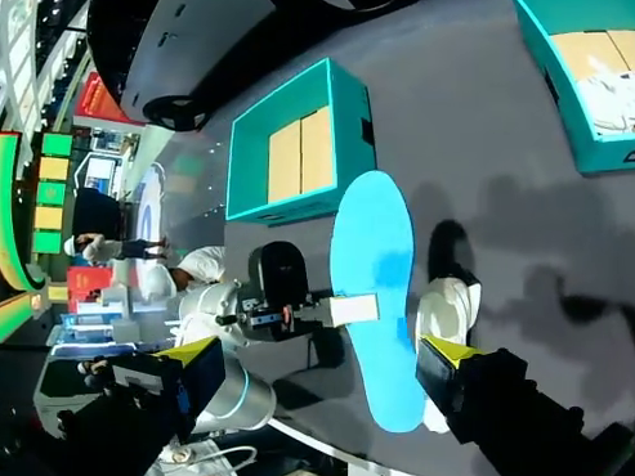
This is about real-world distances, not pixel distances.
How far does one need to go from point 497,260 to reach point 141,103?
3.678 meters

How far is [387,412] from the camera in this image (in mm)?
216

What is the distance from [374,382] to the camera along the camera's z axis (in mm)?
227

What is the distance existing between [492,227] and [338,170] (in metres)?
0.280

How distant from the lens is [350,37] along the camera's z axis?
1.580m

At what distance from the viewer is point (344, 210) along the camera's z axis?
0.904 ft

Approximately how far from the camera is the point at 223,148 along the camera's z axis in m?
2.695

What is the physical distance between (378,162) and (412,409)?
475mm

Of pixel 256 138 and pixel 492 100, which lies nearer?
pixel 492 100

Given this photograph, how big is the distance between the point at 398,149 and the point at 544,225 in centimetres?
31.9

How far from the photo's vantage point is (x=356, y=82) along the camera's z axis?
54.6 cm

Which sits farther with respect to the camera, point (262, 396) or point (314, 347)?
point (314, 347)

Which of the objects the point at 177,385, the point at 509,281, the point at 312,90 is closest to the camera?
the point at 177,385

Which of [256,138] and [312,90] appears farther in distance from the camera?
[256,138]

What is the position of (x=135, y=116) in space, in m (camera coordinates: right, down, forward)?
(-2.436, -1.646, 2.811)

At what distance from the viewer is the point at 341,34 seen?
1.637 metres

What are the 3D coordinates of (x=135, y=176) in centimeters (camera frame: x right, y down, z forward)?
(-474.5, -162.2, 588.8)

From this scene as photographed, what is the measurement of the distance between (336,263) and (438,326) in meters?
0.226

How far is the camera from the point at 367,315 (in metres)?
0.226

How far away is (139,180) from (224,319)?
6.944 metres

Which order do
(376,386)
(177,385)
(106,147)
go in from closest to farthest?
1. (177,385)
2. (376,386)
3. (106,147)

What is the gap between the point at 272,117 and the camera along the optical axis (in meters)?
0.708

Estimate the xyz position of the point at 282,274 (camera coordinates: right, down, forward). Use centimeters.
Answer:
(-3.9, 4.1, 30.5)
